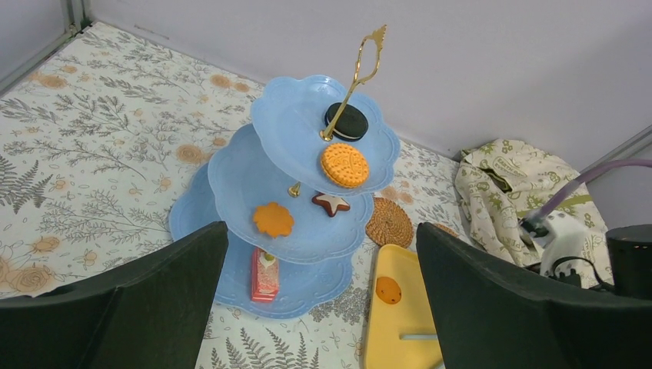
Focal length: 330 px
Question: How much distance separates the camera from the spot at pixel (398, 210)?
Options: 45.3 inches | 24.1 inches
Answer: 24.1 inches

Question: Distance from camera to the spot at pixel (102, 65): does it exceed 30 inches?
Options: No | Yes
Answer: No

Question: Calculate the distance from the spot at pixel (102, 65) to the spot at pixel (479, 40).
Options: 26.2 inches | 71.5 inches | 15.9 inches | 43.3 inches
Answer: 26.2 inches

